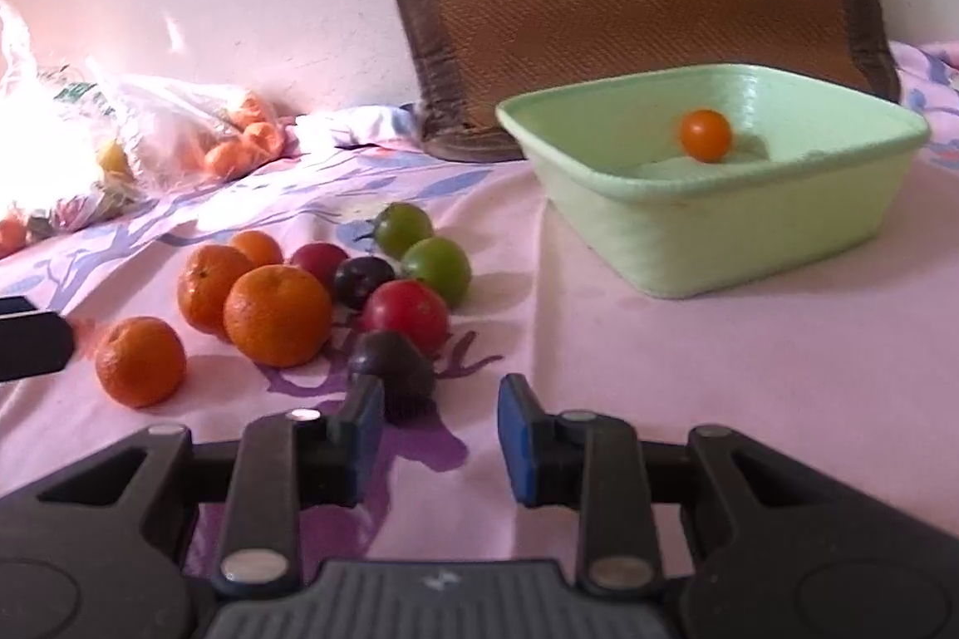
Give me the width of the orange seen at (277, 307), please. (Unit: metres) 0.040 m
Is it the orange seen at (277, 307) or the pink floral cloth seen at (938, 368) that's closer to the camera? the pink floral cloth
What's the range from the camera to the red tomato seen at (407, 307), in metres? 0.205 m
